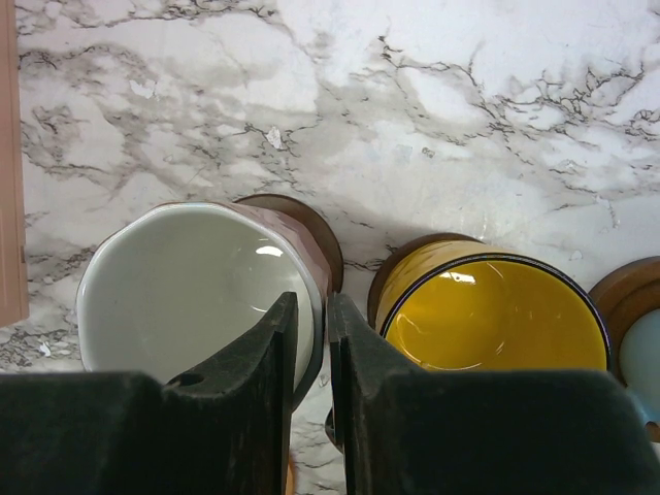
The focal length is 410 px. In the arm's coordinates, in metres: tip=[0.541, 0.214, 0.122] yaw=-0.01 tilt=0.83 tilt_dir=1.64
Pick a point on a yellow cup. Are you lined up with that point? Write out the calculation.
Yellow cup: at (461, 303)
Where the gripper would land if lowered vertically: (330, 271)
Offset right in the picture ~ 0.075 m
Offset up in the picture ~ -0.018 m
Picture right, in the arm's axes = (cos(yaw), sin(yaw)) = (cos(-0.01), sin(-0.01)) = (1.000, -0.010)
Picture up, in the arm's axes = (-sin(yaw), cos(yaw)) = (0.010, 1.000)
Move = offset right * picture right + offset up * picture up = 0.075 * (1.000, -0.010) + (-0.018) * (0.010, 1.000) = (0.075, -0.019) m
Target = tip + move = (0.541, 0.214) + (0.075, -0.019) = (0.616, 0.195) m
Length of the move = sqrt(0.075**2 + (-0.019)**2) = 0.077 m
Lined up (within 0.02 m)? 0.077 >= 0.02, so no
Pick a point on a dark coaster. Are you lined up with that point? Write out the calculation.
Dark coaster: at (294, 208)
Where the gripper would land if lowered vertically: (330, 271)
Offset right in the picture ~ -0.021 m
Offset up in the picture ~ 0.037 m
Picture right, in the arm's axes = (cos(yaw), sin(yaw)) = (cos(-0.01), sin(-0.01)) = (1.000, -0.010)
Picture up, in the arm's axes = (-sin(yaw), cos(yaw)) = (0.010, 1.000)
Move = offset right * picture right + offset up * picture up = -0.021 * (1.000, -0.010) + 0.037 * (0.010, 1.000) = (-0.021, 0.037) m
Target = tip + move = (0.541, 0.214) + (-0.021, 0.037) = (0.520, 0.251) m
Length of the move = sqrt((-0.021)**2 + 0.037**2) = 0.043 m
Lined up (within 0.02 m)? 0.043 >= 0.02, so no
